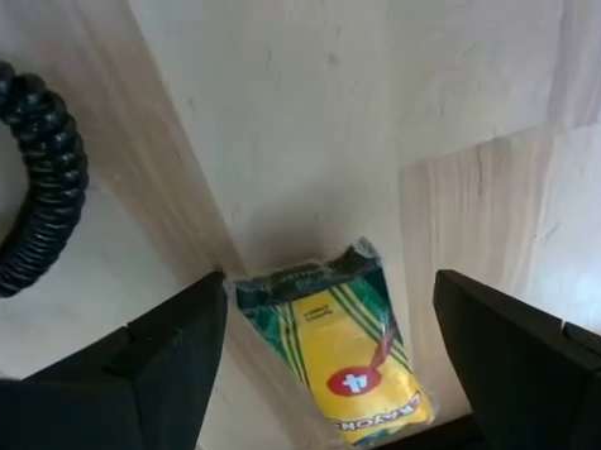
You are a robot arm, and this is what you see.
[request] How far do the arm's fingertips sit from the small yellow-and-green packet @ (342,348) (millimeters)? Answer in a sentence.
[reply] The Euclidean distance from the gripper fingertips to the small yellow-and-green packet @ (342,348) is 14 mm.
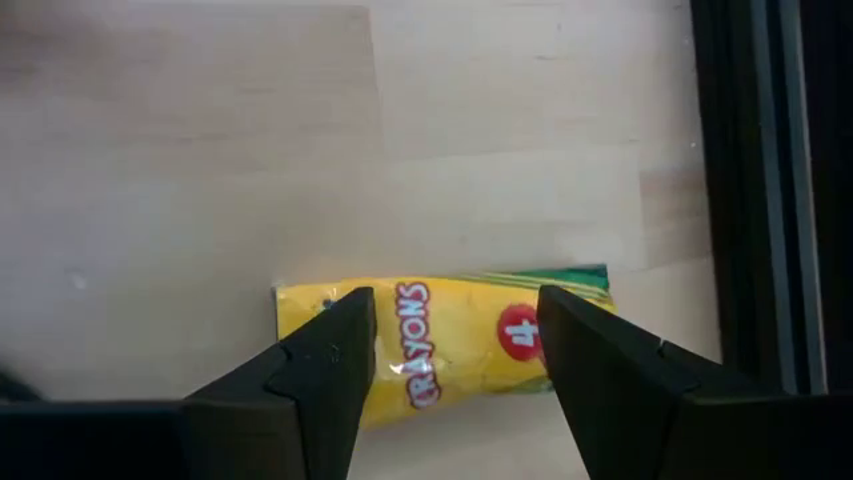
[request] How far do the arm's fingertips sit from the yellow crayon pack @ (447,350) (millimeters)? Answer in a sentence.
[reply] The Euclidean distance from the gripper fingertips to the yellow crayon pack @ (447,350) is 12 mm.
